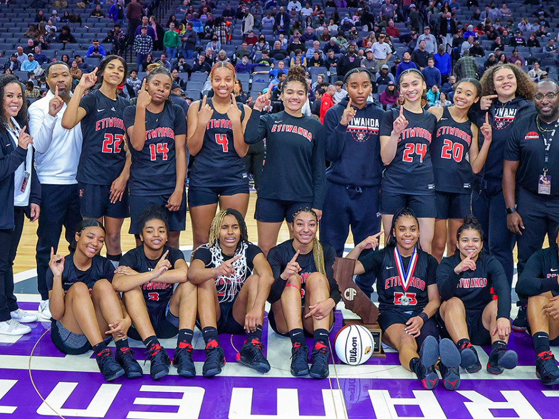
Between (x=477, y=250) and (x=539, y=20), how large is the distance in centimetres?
1710

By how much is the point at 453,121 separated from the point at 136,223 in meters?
2.28

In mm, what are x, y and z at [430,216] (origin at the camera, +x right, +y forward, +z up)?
(1024, 4359, -47)

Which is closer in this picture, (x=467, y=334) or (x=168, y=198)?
(x=467, y=334)

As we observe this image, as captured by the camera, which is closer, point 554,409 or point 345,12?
point 554,409

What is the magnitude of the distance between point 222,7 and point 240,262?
1646 centimetres

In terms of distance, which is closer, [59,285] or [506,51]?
[59,285]

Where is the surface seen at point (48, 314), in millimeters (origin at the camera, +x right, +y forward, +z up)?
(-1592, 4325, -726)

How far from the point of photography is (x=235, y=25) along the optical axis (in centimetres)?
1779

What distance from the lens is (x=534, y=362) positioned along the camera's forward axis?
386 centimetres

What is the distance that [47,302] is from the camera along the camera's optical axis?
4.40 m

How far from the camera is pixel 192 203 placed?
4.37m

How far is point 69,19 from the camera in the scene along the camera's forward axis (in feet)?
61.8

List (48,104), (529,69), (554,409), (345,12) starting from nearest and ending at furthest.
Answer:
1. (554,409)
2. (48,104)
3. (529,69)
4. (345,12)

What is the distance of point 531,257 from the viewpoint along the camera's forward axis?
13.1 feet

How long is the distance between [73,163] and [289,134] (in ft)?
4.82

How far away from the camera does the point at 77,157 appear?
4.26m

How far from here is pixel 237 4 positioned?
19598 millimetres

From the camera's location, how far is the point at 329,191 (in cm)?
466

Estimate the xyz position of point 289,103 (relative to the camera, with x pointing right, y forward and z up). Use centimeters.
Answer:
(7, 433, 72)

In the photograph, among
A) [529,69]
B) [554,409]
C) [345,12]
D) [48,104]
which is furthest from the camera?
[345,12]

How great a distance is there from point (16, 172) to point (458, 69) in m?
4.65

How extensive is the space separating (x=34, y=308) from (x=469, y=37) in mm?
14455
